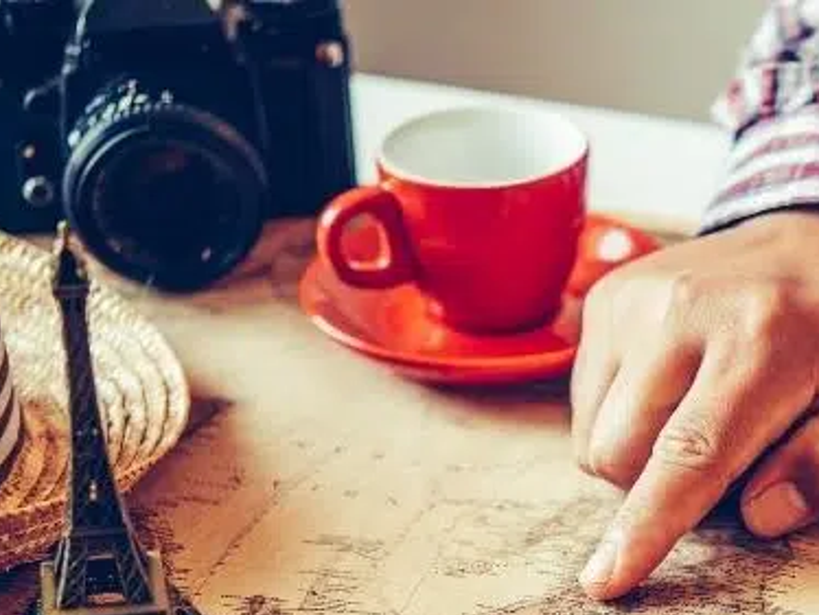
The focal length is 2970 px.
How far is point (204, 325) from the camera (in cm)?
96.2
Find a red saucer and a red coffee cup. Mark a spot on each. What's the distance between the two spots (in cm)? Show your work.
Red saucer: at (458, 351), depth ≈ 93.7 cm
Red coffee cup: at (469, 215), depth ≈ 91.8 cm
Gap in the image plane ≈ 4.0 cm
Depth gap = 93.7 - 91.8 = 1.9 cm
Straight-line distance = √(gap in the image plane² + depth gap²) = √(4.0² + 1.9²) = 4.4 cm
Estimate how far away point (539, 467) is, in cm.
90.0
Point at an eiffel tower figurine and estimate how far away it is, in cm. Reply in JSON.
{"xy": [97, 563], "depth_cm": 78.5}
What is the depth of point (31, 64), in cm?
97.3
